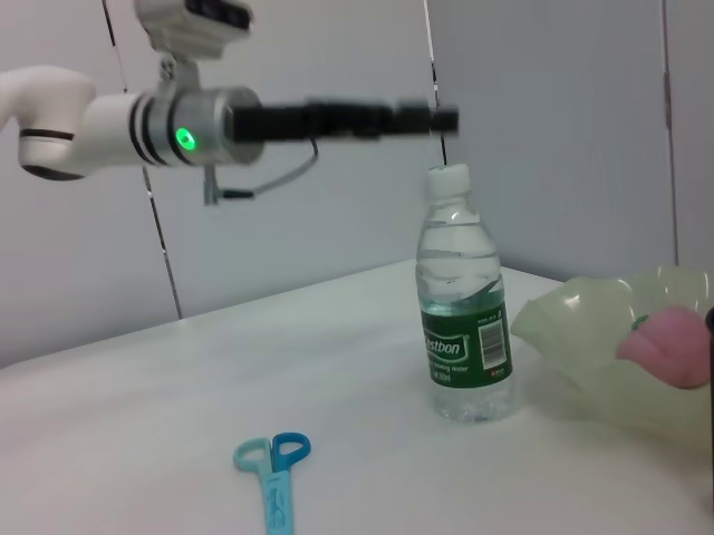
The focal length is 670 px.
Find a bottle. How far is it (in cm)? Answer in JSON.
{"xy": [460, 281], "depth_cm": 45.0}
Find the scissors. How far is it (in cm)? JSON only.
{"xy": [273, 467], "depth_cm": 45.3}
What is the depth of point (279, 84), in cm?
86.8
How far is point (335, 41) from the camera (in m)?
0.88
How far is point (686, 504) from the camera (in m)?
0.36
